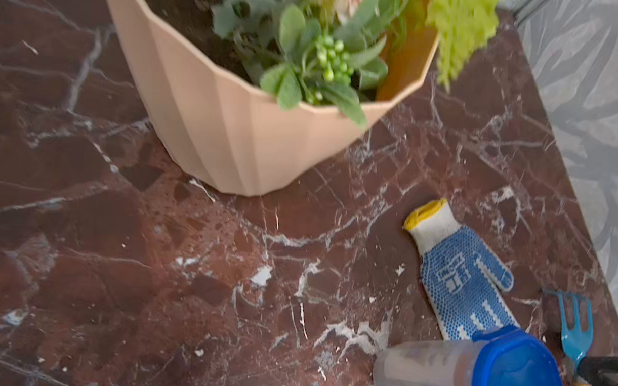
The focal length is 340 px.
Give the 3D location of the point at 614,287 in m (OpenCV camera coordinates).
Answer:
(0.562, 0.162, 0.562)

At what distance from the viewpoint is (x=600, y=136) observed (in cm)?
58.2

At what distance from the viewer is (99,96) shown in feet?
1.05

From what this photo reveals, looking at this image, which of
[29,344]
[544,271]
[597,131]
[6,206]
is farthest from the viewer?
[597,131]

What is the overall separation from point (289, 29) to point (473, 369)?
0.21 meters

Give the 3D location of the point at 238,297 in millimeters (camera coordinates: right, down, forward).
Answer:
(-61, 88, 301)

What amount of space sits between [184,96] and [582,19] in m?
0.75

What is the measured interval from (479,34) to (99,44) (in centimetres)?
31.8

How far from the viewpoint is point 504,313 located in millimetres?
403

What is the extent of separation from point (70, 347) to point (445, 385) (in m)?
0.27

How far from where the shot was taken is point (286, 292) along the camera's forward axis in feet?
1.04

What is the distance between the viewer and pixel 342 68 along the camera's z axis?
18.1cm

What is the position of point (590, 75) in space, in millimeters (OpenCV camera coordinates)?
(516, -200, 597)

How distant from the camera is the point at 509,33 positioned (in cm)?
62.7

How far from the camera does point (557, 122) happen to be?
0.65 meters

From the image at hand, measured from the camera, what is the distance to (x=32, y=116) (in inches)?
11.67

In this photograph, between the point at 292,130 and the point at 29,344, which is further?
the point at 29,344

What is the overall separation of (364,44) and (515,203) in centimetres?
41.7

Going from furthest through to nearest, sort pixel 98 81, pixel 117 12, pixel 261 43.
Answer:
pixel 98 81
pixel 261 43
pixel 117 12

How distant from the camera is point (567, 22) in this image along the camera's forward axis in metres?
0.63

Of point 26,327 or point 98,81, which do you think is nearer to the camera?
point 26,327

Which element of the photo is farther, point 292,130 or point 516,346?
point 516,346

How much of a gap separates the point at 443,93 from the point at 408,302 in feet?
0.98
